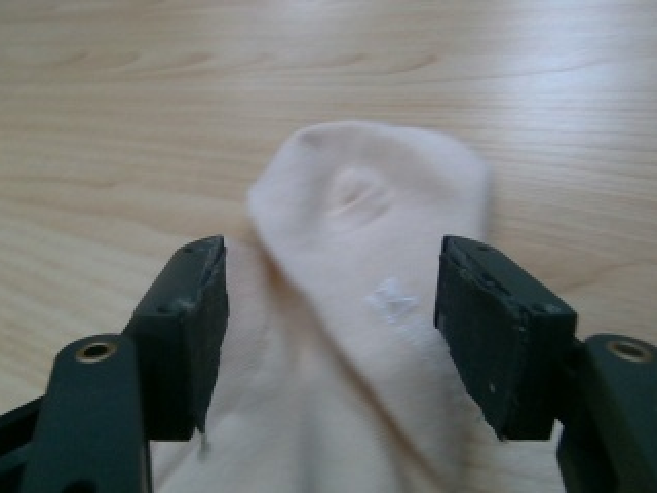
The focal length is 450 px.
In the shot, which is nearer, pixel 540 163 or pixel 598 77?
pixel 540 163

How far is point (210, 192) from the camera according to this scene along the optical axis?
0.176m

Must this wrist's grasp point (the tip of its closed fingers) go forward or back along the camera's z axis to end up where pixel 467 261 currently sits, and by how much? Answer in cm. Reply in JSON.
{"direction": "back", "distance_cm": 2.3}

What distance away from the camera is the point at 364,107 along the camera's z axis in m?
0.190

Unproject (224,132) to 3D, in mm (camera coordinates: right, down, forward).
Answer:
(-46, -51, 196)

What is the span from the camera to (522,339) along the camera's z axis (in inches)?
2.76

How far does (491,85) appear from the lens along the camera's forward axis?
18.5 cm

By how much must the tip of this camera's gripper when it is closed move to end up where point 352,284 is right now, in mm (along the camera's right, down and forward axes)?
(6, 6, 29)

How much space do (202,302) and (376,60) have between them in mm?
168

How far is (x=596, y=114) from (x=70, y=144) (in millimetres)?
228

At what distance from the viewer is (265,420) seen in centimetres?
12.1

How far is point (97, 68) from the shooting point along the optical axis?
25.2cm

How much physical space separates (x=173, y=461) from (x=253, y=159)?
4.53 inches

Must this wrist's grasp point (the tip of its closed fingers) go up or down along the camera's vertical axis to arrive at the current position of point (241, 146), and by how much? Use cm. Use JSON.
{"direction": "up", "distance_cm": 4.9}

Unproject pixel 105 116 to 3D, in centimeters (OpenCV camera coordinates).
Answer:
(-11.4, -6.7, 22.1)

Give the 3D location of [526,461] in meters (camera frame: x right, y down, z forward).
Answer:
(0.046, 0.050, 0.107)

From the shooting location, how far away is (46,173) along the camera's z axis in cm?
20.1

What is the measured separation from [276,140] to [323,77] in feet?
0.146

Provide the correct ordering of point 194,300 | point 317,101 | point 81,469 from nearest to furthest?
point 81,469, point 194,300, point 317,101

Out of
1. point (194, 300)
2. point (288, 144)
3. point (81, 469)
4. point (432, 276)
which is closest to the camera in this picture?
point (81, 469)

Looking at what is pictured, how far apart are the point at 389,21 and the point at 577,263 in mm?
155

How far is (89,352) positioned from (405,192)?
0.390ft

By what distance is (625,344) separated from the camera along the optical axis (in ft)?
0.228

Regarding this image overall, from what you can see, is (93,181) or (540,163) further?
(93,181)

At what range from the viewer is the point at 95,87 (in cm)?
23.9

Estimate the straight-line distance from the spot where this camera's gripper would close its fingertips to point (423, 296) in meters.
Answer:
0.037
